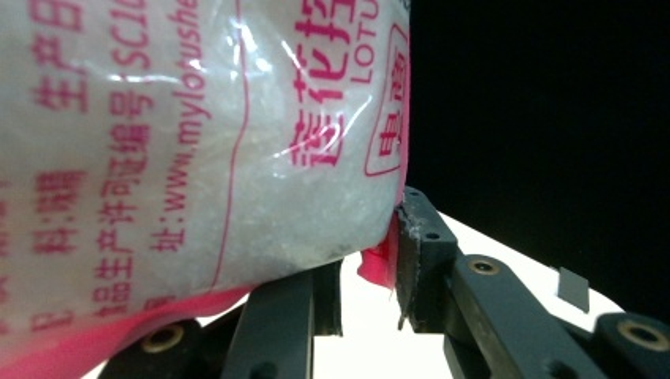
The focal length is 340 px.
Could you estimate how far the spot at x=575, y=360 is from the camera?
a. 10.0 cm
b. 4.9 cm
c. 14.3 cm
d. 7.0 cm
b. 4.9 cm
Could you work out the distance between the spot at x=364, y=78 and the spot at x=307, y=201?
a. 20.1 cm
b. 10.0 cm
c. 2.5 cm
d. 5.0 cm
c. 2.5 cm
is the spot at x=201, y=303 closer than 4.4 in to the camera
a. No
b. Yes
b. Yes
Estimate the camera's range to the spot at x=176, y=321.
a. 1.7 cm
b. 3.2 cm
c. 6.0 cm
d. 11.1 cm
c. 6.0 cm
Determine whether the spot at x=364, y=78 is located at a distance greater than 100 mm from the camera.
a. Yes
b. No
b. No
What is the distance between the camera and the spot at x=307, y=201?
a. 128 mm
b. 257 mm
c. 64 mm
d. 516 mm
c. 64 mm
